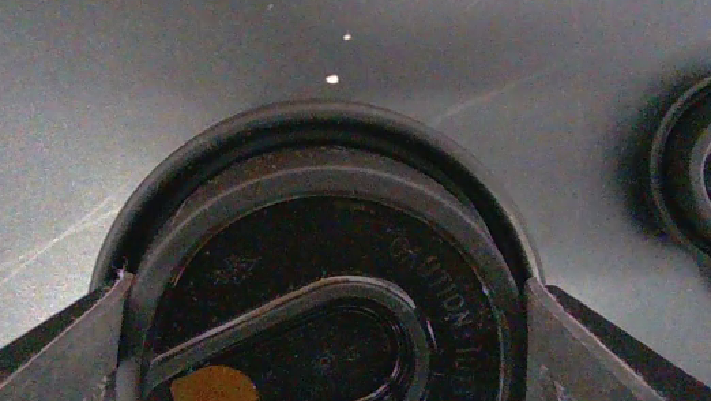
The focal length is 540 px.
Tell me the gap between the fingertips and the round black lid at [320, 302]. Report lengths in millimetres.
4 millimetres.
